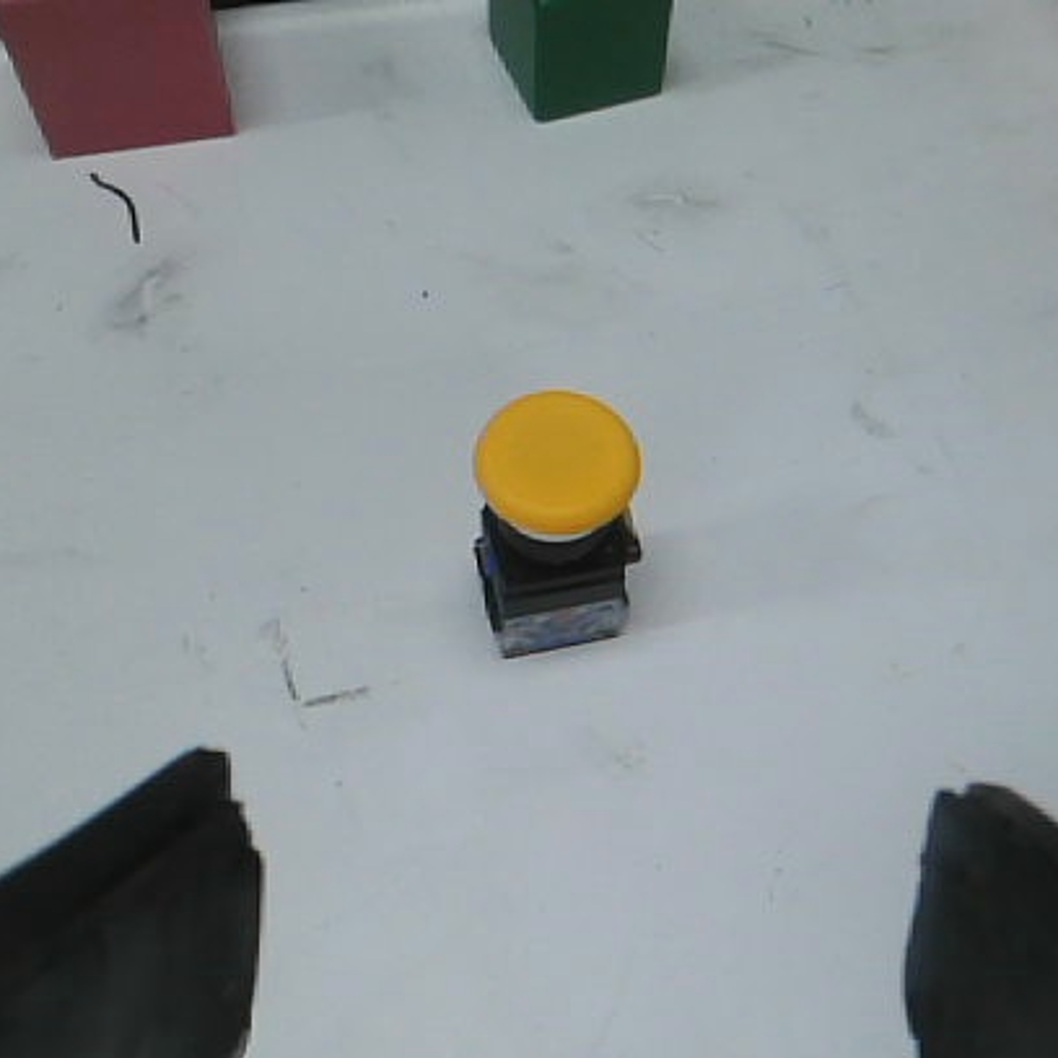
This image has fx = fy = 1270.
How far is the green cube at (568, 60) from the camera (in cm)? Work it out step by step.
Real span ≈ 5.7 cm
Edges: (501, 60), (665, 60)
Apparent span = 665 − 501 = 164 px
Distance from the camera = focal length × real span / apparent span = 1270 × 5.7 / 164 = 44.1 cm
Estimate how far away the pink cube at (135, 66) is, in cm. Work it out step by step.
Real span ≈ 6.0 cm
Edges: (20, 80), (221, 56)
Apparent span = √((221 − 20)² + (80 − 56)²) = 202 px
Distance from the camera = focal length × real span / apparent span = 1270 × 6.0 / 202 = 37.7 cm
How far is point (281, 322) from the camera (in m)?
0.39
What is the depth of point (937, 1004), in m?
0.11
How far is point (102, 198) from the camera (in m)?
0.41
